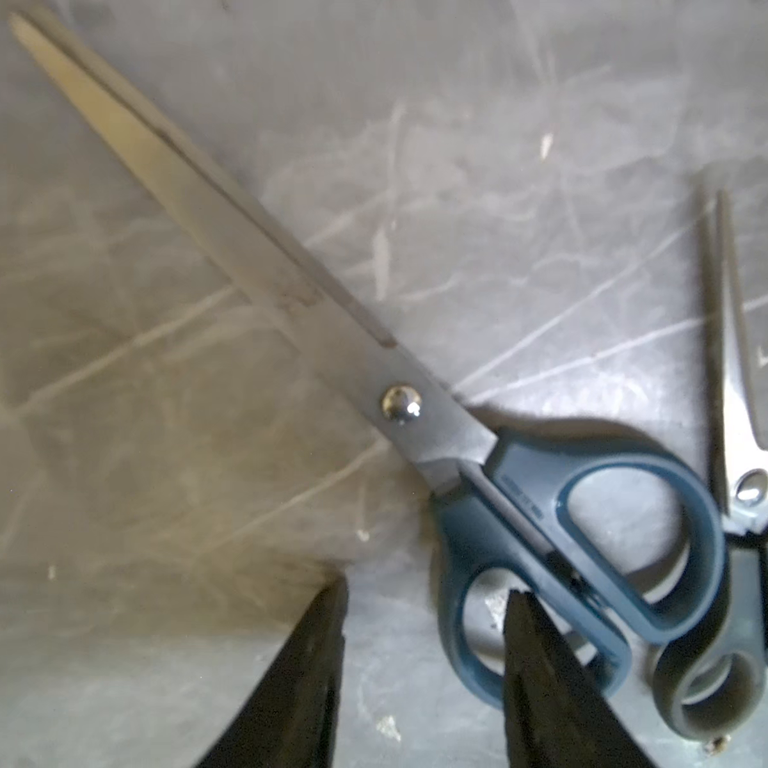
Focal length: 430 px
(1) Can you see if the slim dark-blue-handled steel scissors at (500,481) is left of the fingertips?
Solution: No.
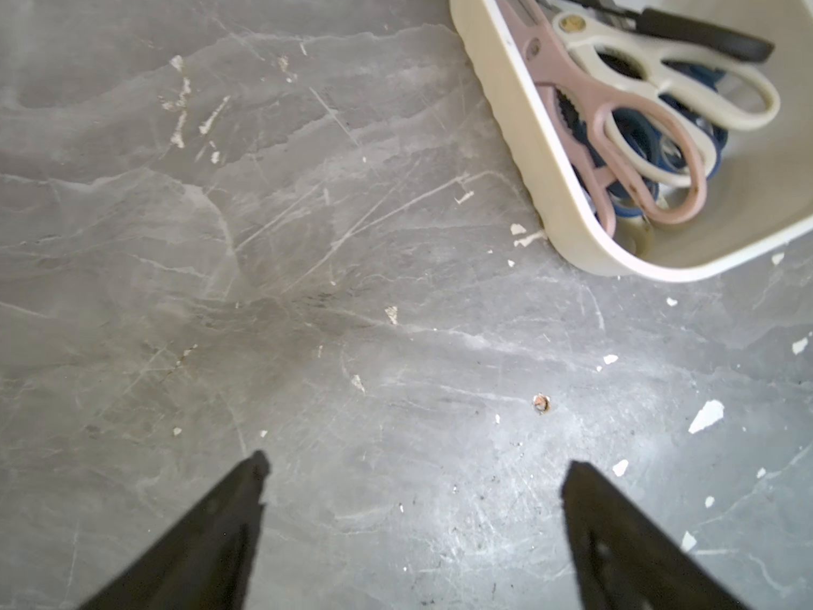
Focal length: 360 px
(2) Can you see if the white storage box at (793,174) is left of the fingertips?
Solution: No.
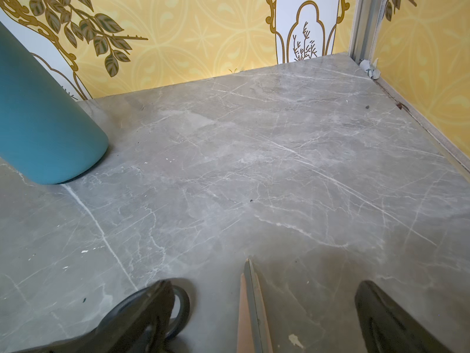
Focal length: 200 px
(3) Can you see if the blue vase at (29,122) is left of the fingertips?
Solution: Yes.
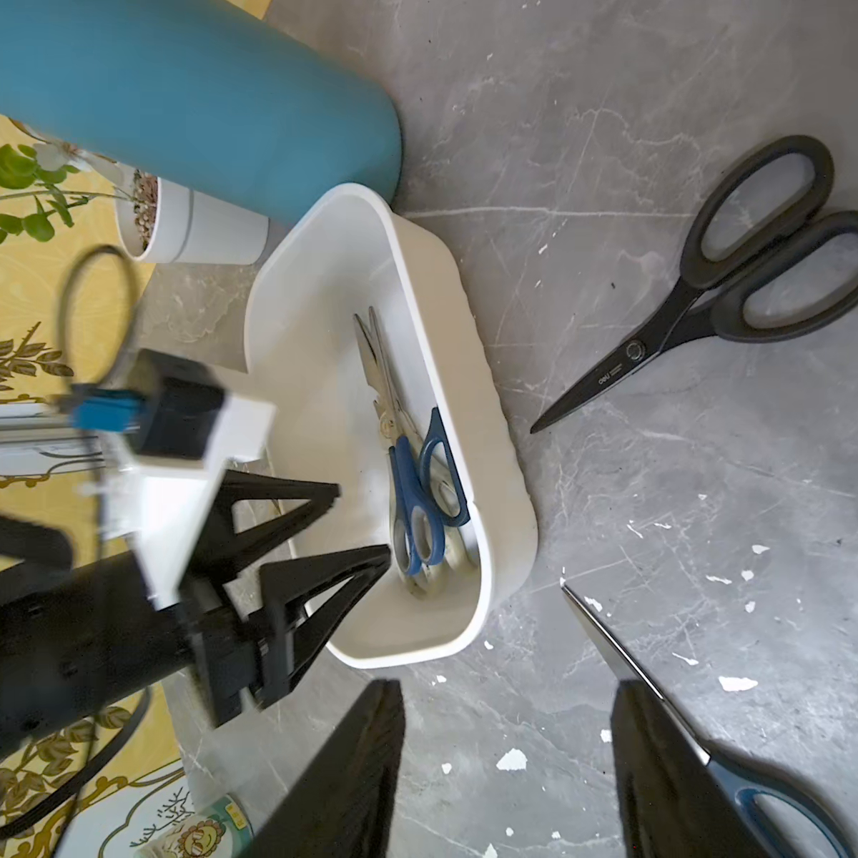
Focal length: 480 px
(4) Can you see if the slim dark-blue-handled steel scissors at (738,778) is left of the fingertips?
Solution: No.
